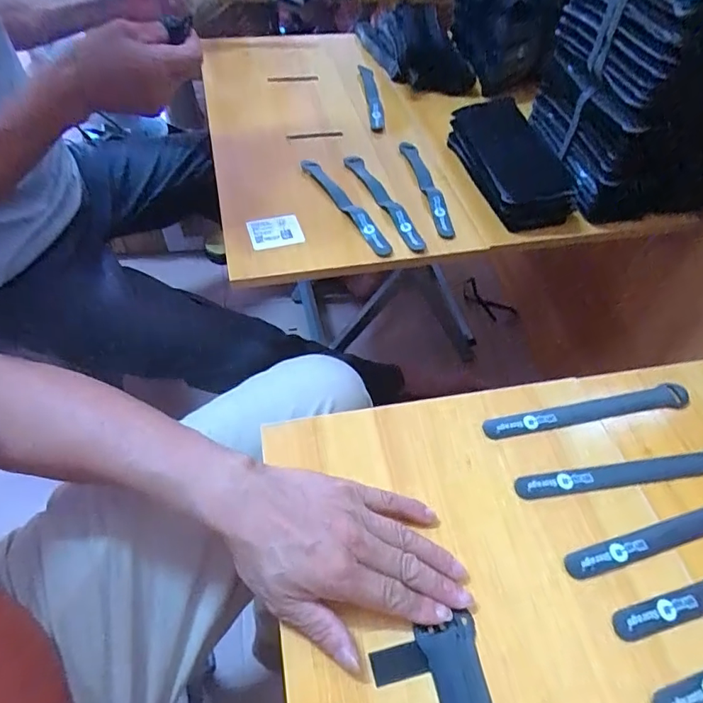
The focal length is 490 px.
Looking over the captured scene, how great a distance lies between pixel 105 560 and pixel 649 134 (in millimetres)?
676

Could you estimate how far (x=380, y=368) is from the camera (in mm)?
1013

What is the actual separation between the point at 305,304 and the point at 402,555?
2.990 ft

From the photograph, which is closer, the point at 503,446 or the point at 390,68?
the point at 503,446

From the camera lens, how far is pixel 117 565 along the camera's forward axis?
0.38 meters

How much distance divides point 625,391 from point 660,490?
0.314 feet

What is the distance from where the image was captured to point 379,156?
0.74 metres

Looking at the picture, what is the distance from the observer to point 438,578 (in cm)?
33.5

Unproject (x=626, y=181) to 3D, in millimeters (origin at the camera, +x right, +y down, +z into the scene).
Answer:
(326, -201, 575)

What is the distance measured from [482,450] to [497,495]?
3.9cm

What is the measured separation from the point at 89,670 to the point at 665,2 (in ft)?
2.51

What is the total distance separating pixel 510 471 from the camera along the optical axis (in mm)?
403

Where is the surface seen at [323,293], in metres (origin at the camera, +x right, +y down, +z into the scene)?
(-0.069, -0.142, 1.190)

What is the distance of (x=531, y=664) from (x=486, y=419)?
183mm

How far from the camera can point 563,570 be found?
0.36 m

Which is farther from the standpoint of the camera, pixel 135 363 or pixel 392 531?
pixel 135 363

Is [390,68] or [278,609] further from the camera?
[390,68]

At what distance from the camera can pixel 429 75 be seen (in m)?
0.89

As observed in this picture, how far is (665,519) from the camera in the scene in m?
0.38

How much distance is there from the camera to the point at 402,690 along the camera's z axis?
0.31 meters

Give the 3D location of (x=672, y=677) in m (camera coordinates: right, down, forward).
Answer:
(0.211, 0.215, 0.319)

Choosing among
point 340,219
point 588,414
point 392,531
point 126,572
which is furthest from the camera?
point 340,219

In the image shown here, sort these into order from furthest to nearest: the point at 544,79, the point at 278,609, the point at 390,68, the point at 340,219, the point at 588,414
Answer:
the point at 390,68
the point at 544,79
the point at 340,219
the point at 588,414
the point at 278,609
